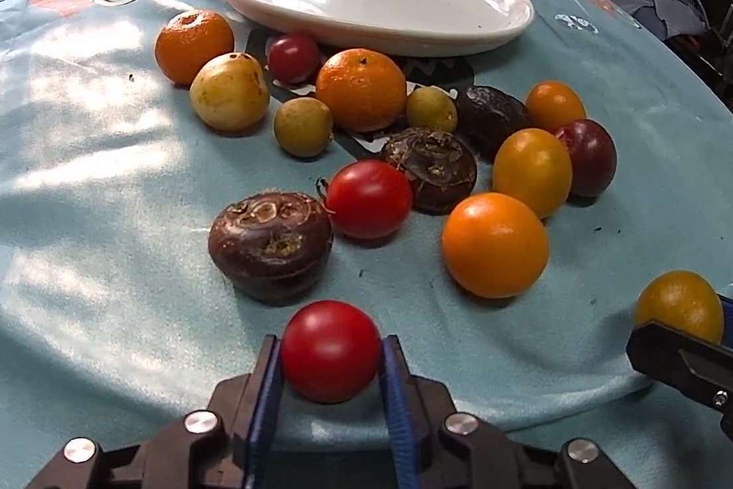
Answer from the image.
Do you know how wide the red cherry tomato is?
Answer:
Just about 0.028 m.
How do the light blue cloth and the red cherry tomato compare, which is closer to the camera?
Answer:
Looks like the red cherry tomato.
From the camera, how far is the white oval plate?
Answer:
Estimated at 0.280 m.
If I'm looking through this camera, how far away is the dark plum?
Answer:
0.160 m or so.
